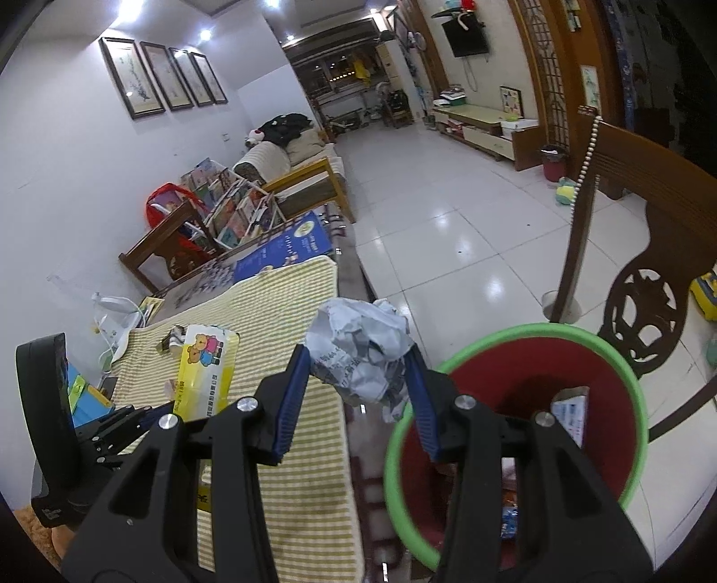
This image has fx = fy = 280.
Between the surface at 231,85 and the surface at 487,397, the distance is 392.7 cm.
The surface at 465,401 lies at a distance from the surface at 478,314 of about 122.2 cm.
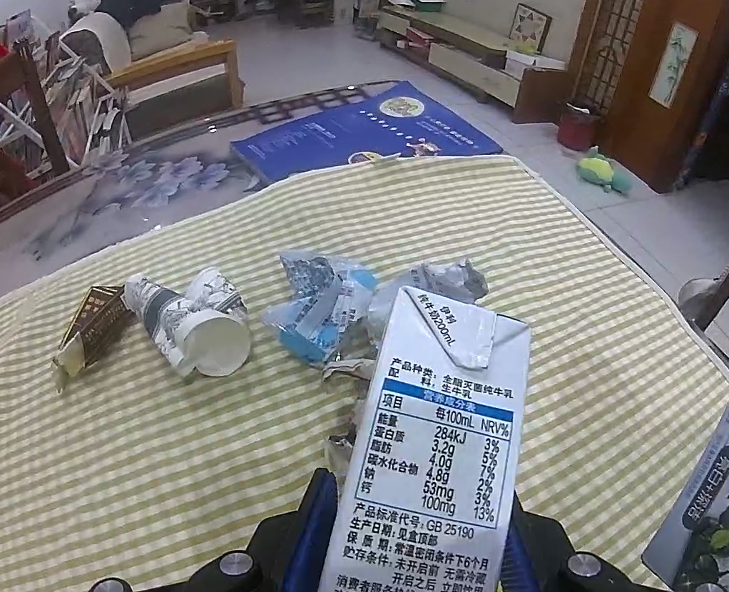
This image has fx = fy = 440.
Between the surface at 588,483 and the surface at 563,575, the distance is 18.3 cm.
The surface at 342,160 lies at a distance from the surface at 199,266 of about 18.2 cm.
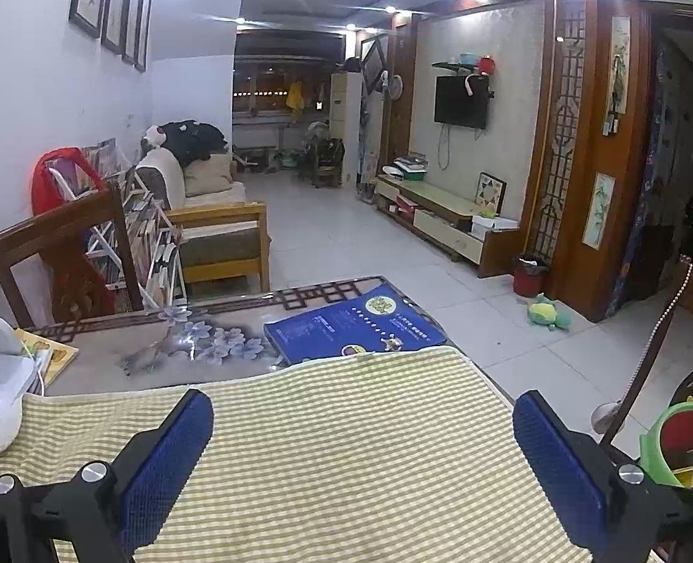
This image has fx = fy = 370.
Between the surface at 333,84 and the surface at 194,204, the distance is 309.3 cm.
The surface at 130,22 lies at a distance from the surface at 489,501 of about 271.6 cm.
